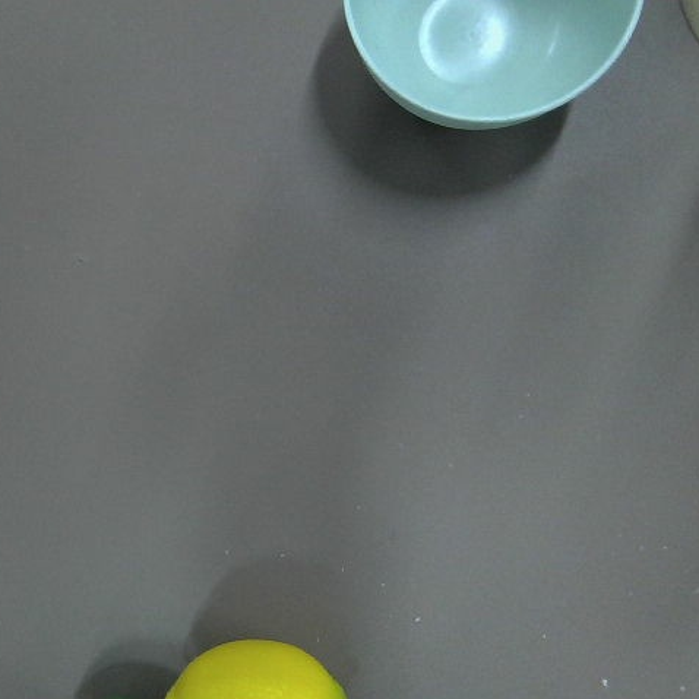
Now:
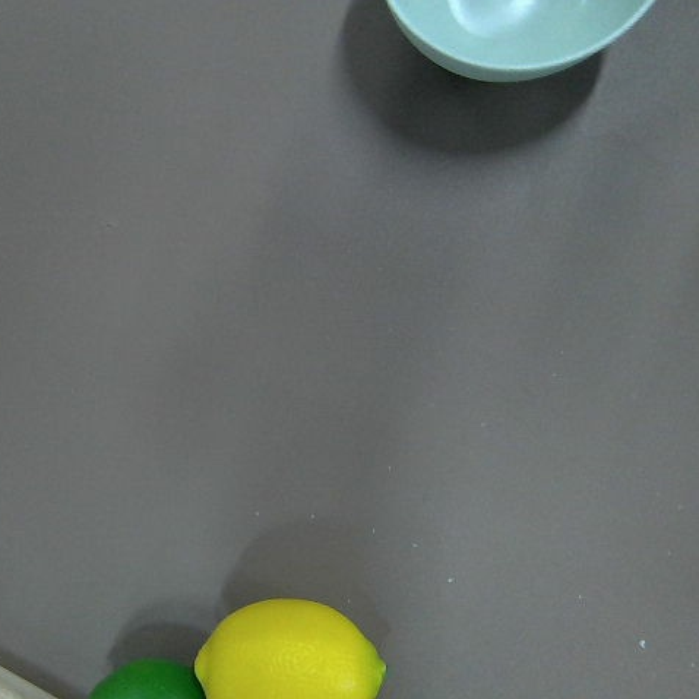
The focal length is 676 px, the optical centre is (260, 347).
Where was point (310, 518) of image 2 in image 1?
[279, 556]
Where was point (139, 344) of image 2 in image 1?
[109, 380]
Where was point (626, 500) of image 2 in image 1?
[589, 541]
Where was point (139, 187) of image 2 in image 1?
[110, 223]
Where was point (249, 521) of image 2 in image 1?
[218, 559]
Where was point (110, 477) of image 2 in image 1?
[78, 514]
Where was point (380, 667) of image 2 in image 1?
out of view
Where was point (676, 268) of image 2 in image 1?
[638, 313]
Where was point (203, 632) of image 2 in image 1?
[172, 673]
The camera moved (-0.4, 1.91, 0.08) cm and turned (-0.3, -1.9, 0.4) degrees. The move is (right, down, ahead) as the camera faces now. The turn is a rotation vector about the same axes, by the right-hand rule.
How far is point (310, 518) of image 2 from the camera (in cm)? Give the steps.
Same point in image 1: (279, 556)
Lens distortion: small
Without the rotation = (279, 556) rotated by (0.3, 1.9, -0.4) degrees = (303, 552)
Parallax in y = 552 - 518 = 34 px
Pixels from centre = 552 - 347 = 205 px
Depth = (focal length × move down - pixels from centre × move ahead) / parallax = (676 × 1.91 - 205 × 0.08) / 34 = (1291.16 - 16.4) / 34 = 1274.76 / 34 = 37.5 cm
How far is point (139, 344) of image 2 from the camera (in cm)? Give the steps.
Same point in image 1: (109, 380)
Lens distortion: small
Without the rotation = (109, 380) rotated by (0.3, 1.9, -0.4) degrees = (133, 377)
Parallax in y = 377 - 344 = 33 px
Pixels from centre = 377 - 347 = 30 px
Depth = (focal length × move down - pixels from centre × move ahead) / parallax = (676 × 1.91 - 30 × 0.08) / 33 = (1291.16 - 2.4) / 33 = 1288.76 / 33 = 39.1 cm
